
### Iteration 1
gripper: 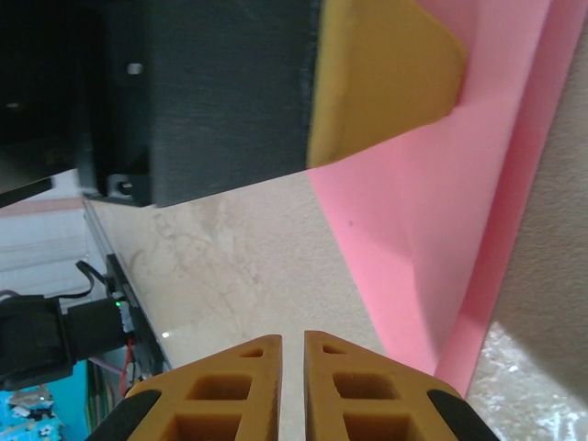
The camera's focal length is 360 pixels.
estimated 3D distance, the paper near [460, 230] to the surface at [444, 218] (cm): 0.6

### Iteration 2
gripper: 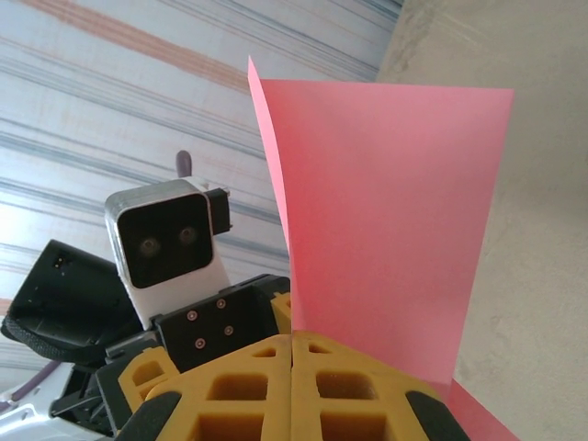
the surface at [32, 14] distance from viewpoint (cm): 54.2
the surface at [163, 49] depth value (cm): 59.7
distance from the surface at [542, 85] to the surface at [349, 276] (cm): 33.3
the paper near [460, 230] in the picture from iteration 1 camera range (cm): 9.9
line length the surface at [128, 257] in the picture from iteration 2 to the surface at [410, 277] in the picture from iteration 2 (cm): 11.4

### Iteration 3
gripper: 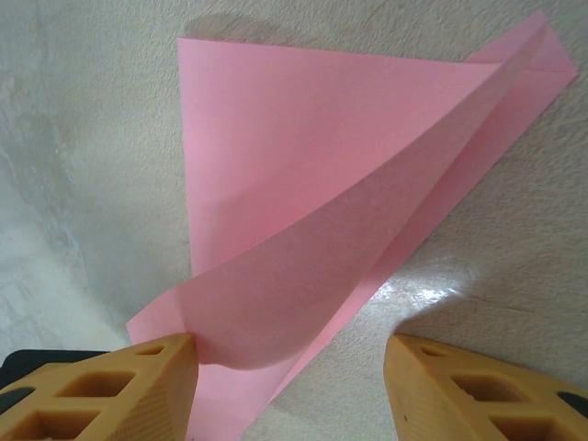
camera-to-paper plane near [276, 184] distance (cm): 8.9
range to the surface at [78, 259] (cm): 19.7
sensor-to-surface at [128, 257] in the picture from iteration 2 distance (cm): 15.3
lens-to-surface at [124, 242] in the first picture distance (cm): 43.6
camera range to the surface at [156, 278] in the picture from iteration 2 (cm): 16.6
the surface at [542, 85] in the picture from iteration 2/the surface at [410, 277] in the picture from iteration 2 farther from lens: surface at [542, 85] in the picture from iteration 2
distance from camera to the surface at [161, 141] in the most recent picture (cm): 11.6
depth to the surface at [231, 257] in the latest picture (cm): 11.1
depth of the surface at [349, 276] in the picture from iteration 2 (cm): 10.7
